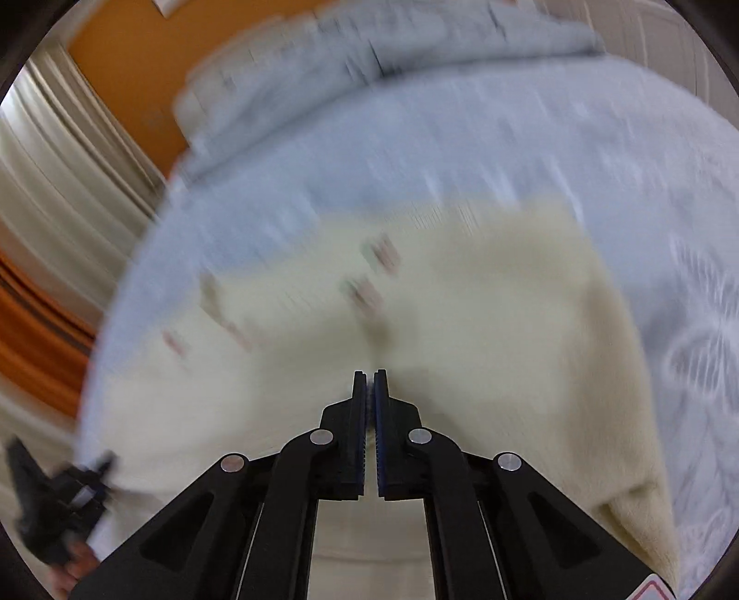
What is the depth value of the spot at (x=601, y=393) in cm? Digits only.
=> 10.9
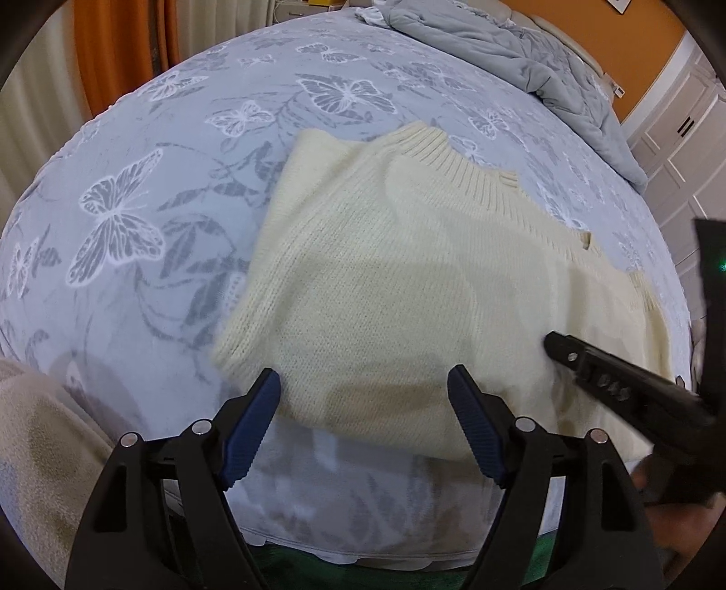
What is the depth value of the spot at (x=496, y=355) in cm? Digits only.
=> 14.9
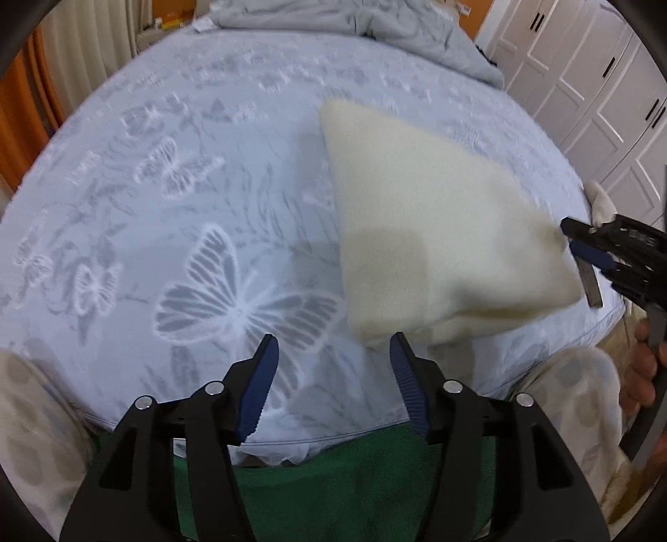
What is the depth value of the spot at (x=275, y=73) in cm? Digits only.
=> 40.4
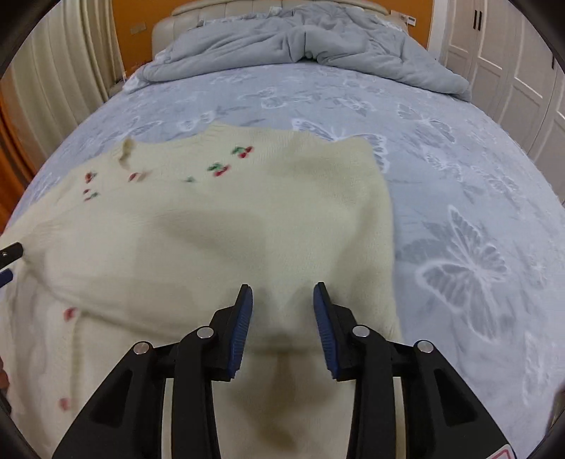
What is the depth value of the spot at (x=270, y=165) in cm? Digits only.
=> 19.7
